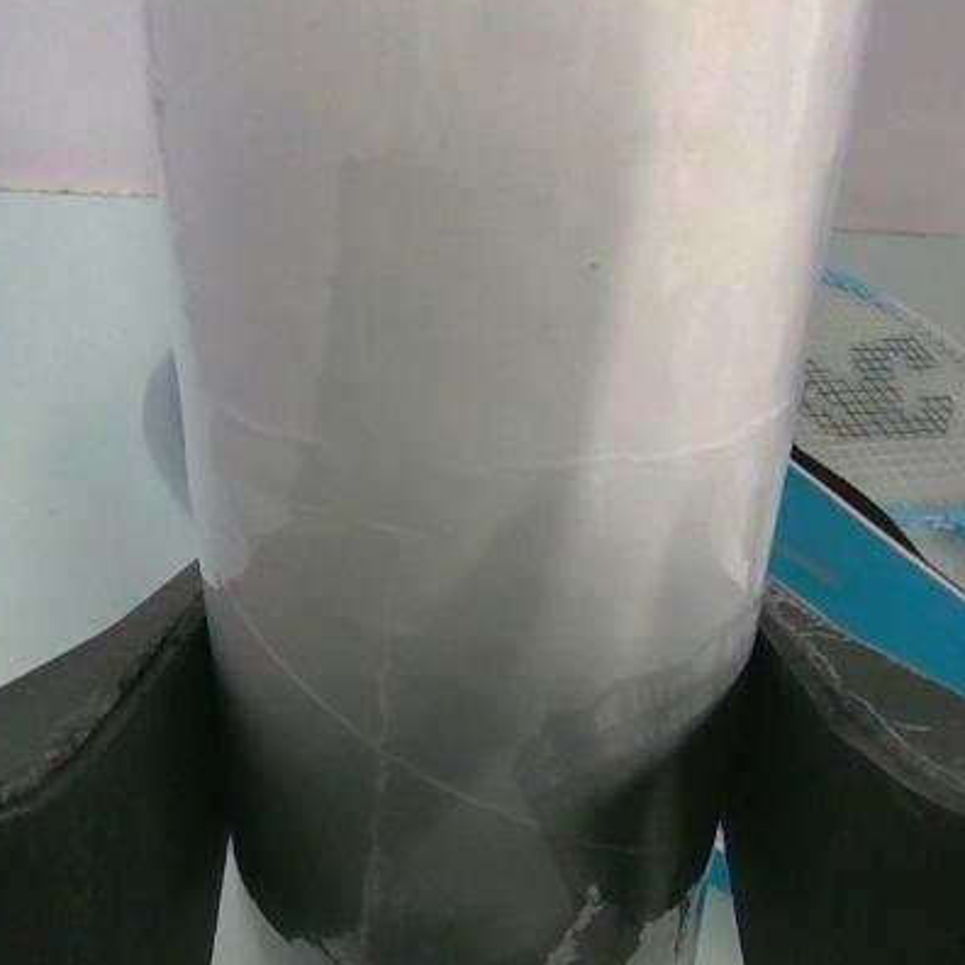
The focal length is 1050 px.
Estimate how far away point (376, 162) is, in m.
0.071
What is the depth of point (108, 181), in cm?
64.4
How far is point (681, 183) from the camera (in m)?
0.073
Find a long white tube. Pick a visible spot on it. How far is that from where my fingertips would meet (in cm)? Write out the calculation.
Where the fingertips would meet: at (487, 569), depth ≈ 14.9 cm
Long white tube: at (508, 57), depth ≈ 6.7 cm
Forward = object depth - fingertip depth = 6.7 - 14.9 = -8.2 cm
Right of the fingertips ≈ 0.3 cm
Down from the fingertips ≈ -4.2 cm
Distance = √(forward² + right² + down²) = √((-8.2)² + 0.3² + (-4.2)²) = 9.2 cm
